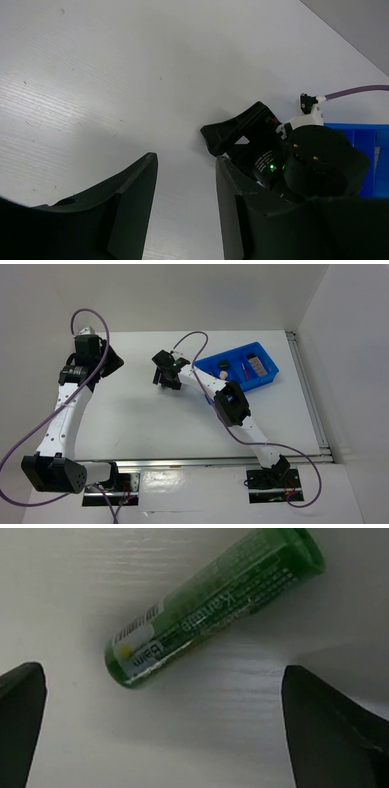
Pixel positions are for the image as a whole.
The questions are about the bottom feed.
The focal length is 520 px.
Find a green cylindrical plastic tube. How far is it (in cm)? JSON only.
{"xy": [216, 597], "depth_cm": 13.1}
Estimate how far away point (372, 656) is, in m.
0.140
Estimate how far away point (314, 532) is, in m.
0.134
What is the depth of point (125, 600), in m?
0.159
